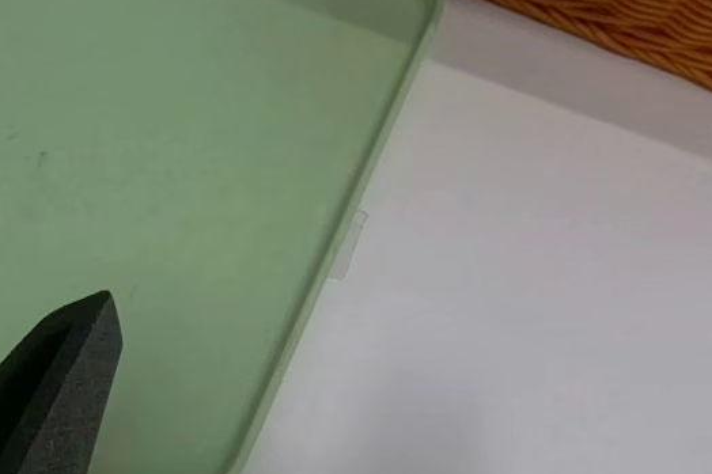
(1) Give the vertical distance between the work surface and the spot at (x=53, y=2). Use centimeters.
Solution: roughly 0.0 cm
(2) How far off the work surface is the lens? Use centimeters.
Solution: roughly 25.2 cm
